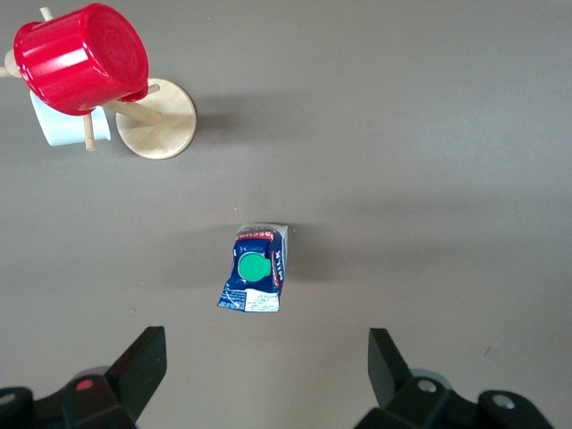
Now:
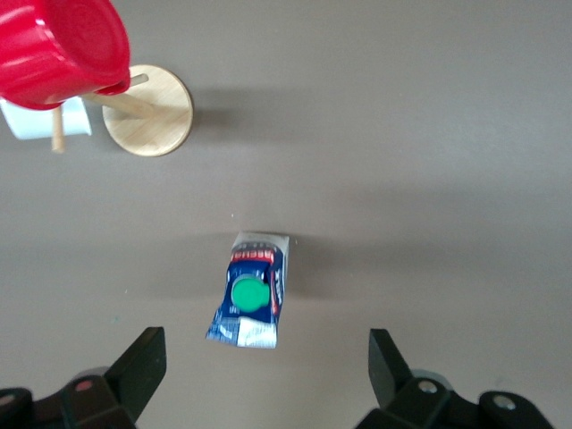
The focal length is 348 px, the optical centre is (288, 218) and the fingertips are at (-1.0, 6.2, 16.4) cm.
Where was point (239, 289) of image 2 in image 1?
[245, 262]
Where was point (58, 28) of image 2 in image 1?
[97, 49]
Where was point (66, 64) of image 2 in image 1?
[103, 77]
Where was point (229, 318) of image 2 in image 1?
[236, 290]
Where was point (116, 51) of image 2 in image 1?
[138, 65]
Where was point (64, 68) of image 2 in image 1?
[101, 79]
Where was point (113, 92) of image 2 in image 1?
[134, 99]
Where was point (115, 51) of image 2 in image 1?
[137, 65]
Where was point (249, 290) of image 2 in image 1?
[253, 263]
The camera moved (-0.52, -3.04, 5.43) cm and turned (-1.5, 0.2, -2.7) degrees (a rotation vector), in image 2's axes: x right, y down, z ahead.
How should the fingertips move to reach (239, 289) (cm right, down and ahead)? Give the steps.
Match in image 1: (245, 262)
Lens distortion: small
With the camera's turn undone = (245, 262) rotated by (1.5, -0.2, 2.7) degrees = (242, 251)
Shift in y = 251 − 289 = -38 px
Pixels from centre = 251 − 218 = 33 px
Depth = (focal length × move down − pixels from centre × move ahead) / shift = (348 × (-3.04) − 33 × 5.43) / (-38) = (-1057.92 − 179.19) / (-38) = -1237.11 / (-38) = 32.6 cm
Right of the camera = (x − centre x) × depth / focal length = (239 − 288) × 32.6 / 348 = -4.6 cm
Down from the camera = (y − centre y) × depth / focal length = (289 − 218) × 32.6 / 348 = 6.7 cm
Offset = (right, down, depth) − fingertips = (-4.6, 6.7, 32.6) − (-1.0, 6.2, 16.4) = (-3.6, 0.5, 16.2) cm
Would the fingertips close on that exact spot? no
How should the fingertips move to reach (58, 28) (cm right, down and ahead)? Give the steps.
Match in image 1: (97, 49)
Lens distortion: small
With the camera's turn undone = (97, 49) rotated by (1.5, -0.2, 2.7) degrees = (101, 28)
Shift in x = 101 − 58 = 43 px
Pixels from centre = 101 − 288 = -187 px
Depth = (focal length × move right − pixels from centre × move ahead) / shift = (348 × (-0.52) − (-187) × 5.43) / 43 = (-180.96 − (-1015.41)) / 43 = 834.45 / 43 = 19.4 cm
Right of the camera ≈ -13.0 cm
Down from the camera ≈ -10.7 cm
Offset = (right, down, depth) − fingertips = (-13.0, -10.7, 19.4) − (-1.0, 6.2, 16.4) = (-12.0, -16.9, 3.0) cm
Would the fingertips close on that exact spot? no
